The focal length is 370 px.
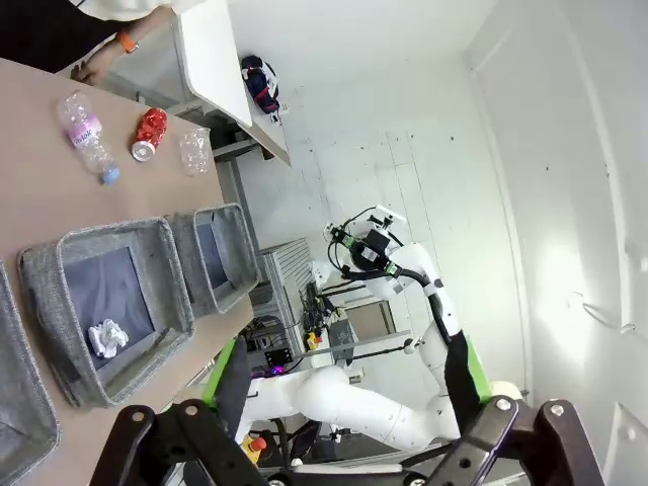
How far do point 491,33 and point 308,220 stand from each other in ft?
7.846

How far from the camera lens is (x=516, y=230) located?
128.34 inches

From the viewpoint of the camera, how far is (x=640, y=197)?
141.4 centimetres

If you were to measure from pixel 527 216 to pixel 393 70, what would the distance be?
72.40 inches

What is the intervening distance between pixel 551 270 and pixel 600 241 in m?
0.839

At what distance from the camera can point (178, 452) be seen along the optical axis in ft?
0.303

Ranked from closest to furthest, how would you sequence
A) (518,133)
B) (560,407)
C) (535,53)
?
(560,407)
(535,53)
(518,133)

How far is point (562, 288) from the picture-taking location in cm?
253.1

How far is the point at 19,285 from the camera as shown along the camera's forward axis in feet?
1.118

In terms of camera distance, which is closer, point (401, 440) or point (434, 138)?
point (401, 440)

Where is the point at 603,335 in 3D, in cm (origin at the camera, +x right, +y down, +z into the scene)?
(188.4, 58.2, 194.9)

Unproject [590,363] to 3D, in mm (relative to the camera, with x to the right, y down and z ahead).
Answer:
(1961, 847, 2142)

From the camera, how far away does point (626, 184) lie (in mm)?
1516

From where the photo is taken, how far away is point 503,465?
2.668 metres

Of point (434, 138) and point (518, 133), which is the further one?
point (434, 138)

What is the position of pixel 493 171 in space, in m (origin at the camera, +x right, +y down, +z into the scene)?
(1.617, -0.764, 3.274)

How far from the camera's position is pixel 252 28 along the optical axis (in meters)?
2.101

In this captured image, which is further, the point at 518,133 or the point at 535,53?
the point at 518,133

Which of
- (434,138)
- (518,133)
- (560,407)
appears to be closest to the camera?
(560,407)

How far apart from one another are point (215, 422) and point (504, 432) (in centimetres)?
8.3

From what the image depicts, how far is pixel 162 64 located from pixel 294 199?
175.9 centimetres

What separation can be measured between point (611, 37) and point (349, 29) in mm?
1805

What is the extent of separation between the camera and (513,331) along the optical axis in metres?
3.471
